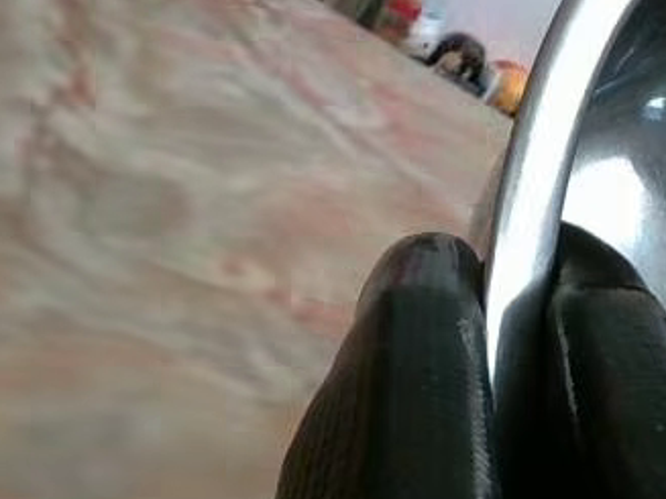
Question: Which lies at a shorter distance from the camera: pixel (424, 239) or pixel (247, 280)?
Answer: pixel (424, 239)

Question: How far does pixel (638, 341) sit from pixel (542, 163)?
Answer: about 2.2 centimetres

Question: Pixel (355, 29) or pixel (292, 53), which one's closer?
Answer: pixel (292, 53)

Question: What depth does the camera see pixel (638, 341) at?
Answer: about 6.7 centimetres

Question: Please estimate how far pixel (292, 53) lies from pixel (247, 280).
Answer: about 36.1 centimetres

